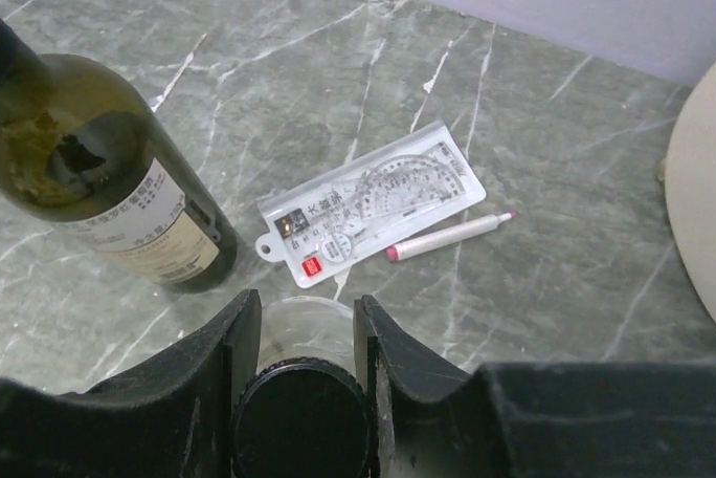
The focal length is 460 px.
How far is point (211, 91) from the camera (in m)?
0.421
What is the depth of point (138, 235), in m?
0.229
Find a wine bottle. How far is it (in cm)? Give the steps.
Position in the image: (76, 154)
Endpoints: (14, 204), (95, 62)
Apparent size = √((95 − 14)² + (204 − 62)²) = 163 px
True size ≈ 6.9 cm
Depth = focal length × true size / apparent size = 460 × 6.9 / 163 = 19.5 cm
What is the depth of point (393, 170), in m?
0.387
